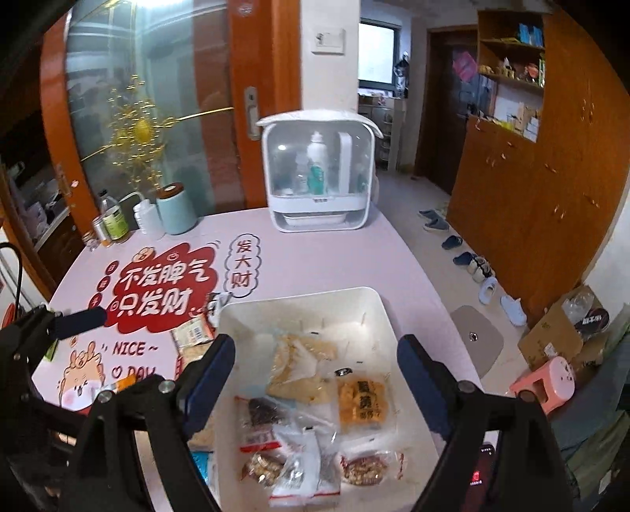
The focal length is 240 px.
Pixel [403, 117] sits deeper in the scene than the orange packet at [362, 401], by 2256 mm.
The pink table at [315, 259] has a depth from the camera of 556 mm.
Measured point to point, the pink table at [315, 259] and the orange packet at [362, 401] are 347 mm apart.
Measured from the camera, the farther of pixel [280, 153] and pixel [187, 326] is pixel [280, 153].
